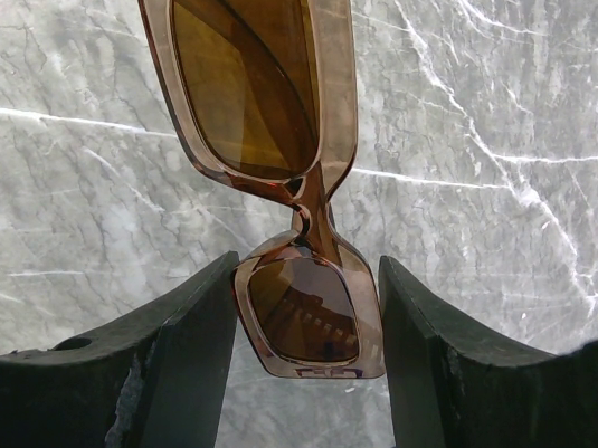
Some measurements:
is the spot at <302, 51> nearer to camera compared to the spot at <1, 163>
Format: JSON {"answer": true}
Estimate, in the real 3D scene, the distance from the spot at <1, 163> to the spot at <300, 423>. I need it in inches. Format: JSON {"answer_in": 9.3}
camera-to-spot at <300, 423> minus camera-to-spot at <437, 53>, in inches? Format: JSON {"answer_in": 2.6}
Tell me if the spot at <138, 57> is nearer to the camera than 20 inches. Format: JSON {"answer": true}
From the camera, how far is the spot at <47, 73>, in inches? Format: JSON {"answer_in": 7.6}
Is the gap between the camera and the spot at <87, 156> smaller than 10 inches? Format: JSON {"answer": true}
